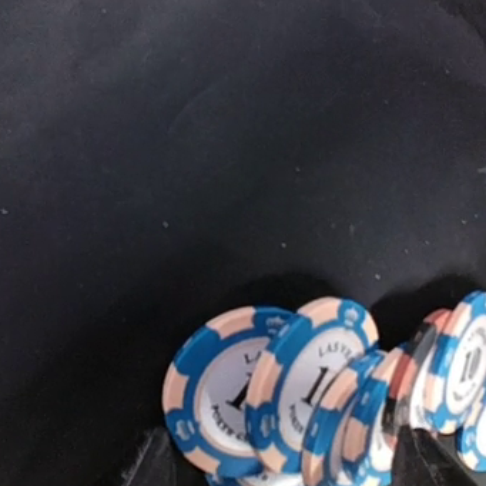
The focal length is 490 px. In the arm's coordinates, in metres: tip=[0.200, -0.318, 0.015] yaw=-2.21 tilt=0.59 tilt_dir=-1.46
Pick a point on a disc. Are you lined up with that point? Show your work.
Disc: at (205, 385)
Where the gripper would land: (284, 450)
Gap right in the image ~ -0.014 m
Gap up in the image ~ 0.016 m
Image right, in the arm's axes = (cos(yaw), sin(yaw)) = (cos(-2.21), sin(-2.21)) = (-0.597, -0.803)
Image up, in the arm's axes = (-sin(yaw), cos(yaw)) = (0.803, -0.597)
Move = gap right * image right + gap up * image up = -0.014 * (-0.597, -0.803) + 0.016 * (0.803, -0.597) = (0.021, 0.002) m
New position = tip + move = (0.200, -0.318) + (0.021, 0.002) = (0.221, -0.316) m
Distance to move = sqrt(0.021**2 + 0.002**2) = 0.021 m
Lined up (within 0.02 m)? 0.021 >= 0.02, so no
